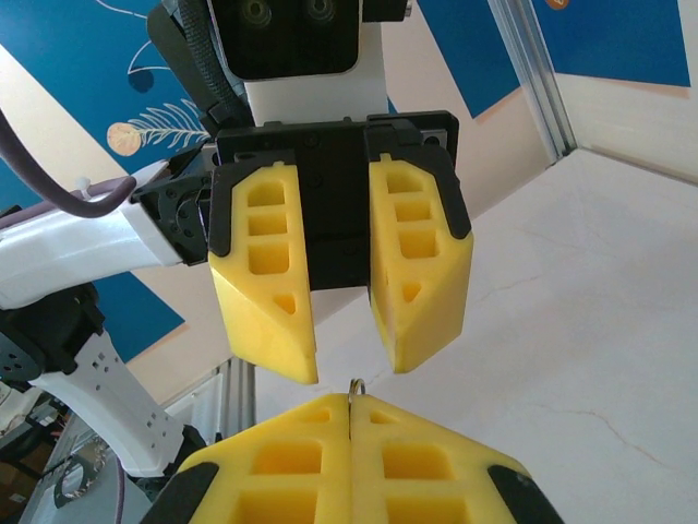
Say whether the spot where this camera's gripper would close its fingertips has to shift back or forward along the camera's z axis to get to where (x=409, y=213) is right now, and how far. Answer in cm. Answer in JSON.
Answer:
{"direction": "forward", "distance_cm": 3.0}

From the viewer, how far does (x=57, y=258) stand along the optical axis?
30.5 centimetres

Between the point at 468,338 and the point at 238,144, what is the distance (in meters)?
0.493

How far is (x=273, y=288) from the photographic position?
0.105 m

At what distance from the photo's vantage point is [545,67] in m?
0.704

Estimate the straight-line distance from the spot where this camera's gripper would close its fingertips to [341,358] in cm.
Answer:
60.6

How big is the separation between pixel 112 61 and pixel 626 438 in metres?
0.771

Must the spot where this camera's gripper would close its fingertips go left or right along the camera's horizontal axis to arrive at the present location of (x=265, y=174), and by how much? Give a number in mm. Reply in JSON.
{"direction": "left", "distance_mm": 27}

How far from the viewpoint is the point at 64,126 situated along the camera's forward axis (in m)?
0.630

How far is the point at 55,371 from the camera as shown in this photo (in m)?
0.390

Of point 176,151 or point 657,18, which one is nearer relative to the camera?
point 657,18

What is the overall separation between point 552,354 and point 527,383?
4.6cm

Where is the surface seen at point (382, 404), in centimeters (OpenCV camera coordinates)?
(0.7, 2.8, 8.5)

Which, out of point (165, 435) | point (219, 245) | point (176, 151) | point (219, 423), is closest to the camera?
point (219, 245)

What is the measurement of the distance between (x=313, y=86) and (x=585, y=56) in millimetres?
628

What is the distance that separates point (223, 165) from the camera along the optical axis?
0.137 m

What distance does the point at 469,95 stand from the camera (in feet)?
2.393

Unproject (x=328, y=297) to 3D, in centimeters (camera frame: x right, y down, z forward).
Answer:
(-3.5, 6.9, 84.2)

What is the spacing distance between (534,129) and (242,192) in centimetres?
78.7

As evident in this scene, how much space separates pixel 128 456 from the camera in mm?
482

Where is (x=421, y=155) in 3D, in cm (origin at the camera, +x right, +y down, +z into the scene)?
(2.4, -3.4, 13.7)

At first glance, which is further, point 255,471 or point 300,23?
point 300,23

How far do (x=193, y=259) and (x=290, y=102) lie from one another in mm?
152

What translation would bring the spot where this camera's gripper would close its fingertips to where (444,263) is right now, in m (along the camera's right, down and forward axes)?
(0.024, -0.033, 0.016)

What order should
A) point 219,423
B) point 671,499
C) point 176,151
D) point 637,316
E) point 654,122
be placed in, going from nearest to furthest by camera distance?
point 671,499 → point 637,316 → point 654,122 → point 176,151 → point 219,423

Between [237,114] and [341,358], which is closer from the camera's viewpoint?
[237,114]

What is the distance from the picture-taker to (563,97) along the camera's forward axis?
28.60 inches
